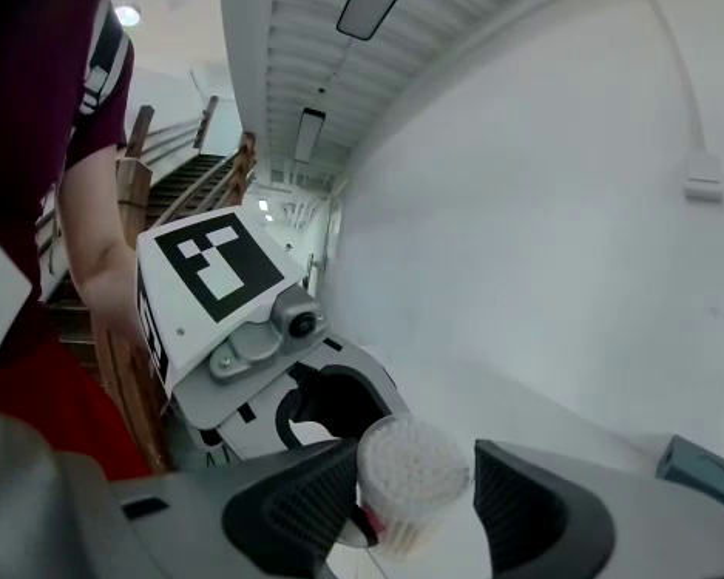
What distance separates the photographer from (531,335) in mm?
524

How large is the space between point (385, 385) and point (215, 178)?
237.8 cm

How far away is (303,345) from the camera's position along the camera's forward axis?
0.491 feet

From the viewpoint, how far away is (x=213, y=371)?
12.3 cm

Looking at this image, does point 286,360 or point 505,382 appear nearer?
point 286,360

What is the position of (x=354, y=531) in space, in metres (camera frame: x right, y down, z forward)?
(-0.012, 0.135, 0.093)

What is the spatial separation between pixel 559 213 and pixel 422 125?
116.8cm

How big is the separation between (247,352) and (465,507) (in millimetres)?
293

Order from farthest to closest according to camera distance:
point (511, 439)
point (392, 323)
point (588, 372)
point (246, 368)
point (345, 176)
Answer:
point (345, 176) → point (392, 323) → point (588, 372) → point (511, 439) → point (246, 368)

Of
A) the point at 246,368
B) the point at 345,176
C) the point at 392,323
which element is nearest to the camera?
the point at 246,368

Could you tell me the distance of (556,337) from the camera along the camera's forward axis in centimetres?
45.4

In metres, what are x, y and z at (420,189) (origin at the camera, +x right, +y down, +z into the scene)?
(0.303, -0.558, 1.226)

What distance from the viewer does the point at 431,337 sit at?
38.29 inches

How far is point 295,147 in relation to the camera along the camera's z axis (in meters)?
2.60

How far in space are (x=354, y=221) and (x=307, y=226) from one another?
331.0 cm

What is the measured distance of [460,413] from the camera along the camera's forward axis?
1.320ft

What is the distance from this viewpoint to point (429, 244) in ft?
3.52

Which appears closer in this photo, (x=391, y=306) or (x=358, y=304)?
(x=391, y=306)

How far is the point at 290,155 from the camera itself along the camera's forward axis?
134.95 inches

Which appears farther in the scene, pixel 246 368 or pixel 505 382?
pixel 505 382

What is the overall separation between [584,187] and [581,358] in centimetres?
44.4

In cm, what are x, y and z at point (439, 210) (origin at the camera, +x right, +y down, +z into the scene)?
(34.5, -37.5, 103.5)

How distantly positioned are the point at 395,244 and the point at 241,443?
1.39 m
